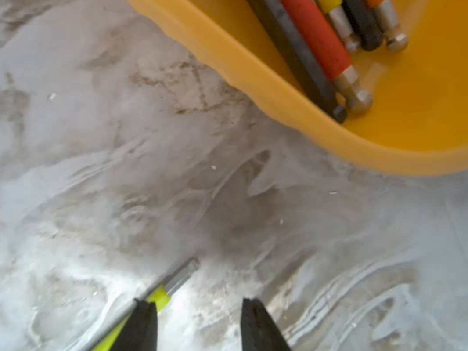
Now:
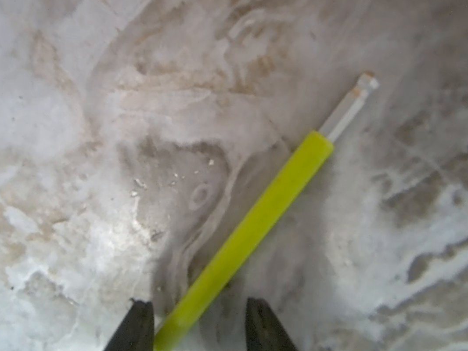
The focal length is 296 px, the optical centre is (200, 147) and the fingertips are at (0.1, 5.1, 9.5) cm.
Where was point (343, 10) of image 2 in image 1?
[187, 217]
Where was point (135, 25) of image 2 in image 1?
[60, 197]
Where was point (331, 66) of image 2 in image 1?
[177, 246]
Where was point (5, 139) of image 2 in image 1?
out of view
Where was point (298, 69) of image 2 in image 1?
[159, 244]
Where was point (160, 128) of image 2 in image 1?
[64, 266]
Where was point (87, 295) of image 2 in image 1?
out of view
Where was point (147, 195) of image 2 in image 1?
[44, 310]
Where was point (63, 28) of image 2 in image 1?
[6, 187]
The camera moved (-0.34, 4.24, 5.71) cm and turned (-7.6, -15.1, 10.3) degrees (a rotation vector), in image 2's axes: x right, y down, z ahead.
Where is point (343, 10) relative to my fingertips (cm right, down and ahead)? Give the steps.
In image 1: (187, 217)
Lens distortion: small, but non-square pixels can throw off triangulation
Depth by eye: about 7.7 cm
Right of the camera: about 3.7 cm
Down from the camera: about -3.3 cm
From the fingertips = (right, down, depth) - fingertips = (3.7, -3.3, 7.7) - (0.1, 5.1, 9.5) = (3.6, -8.4, -1.8) cm
Is that point where the fingertips would close? no
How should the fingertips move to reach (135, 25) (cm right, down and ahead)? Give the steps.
In image 1: (60, 197)
Lens distortion: small, but non-square pixels can throw off triangulation
Depth by eye: about 8.5 cm
Right of the camera: about -1.9 cm
Down from the camera: about -3.2 cm
From the fingertips = (right, down, depth) - fingertips = (-1.9, -3.2, 8.5) - (0.1, 5.1, 9.5) = (-2.0, -8.3, -1.0) cm
Is that point where the fingertips would close? no
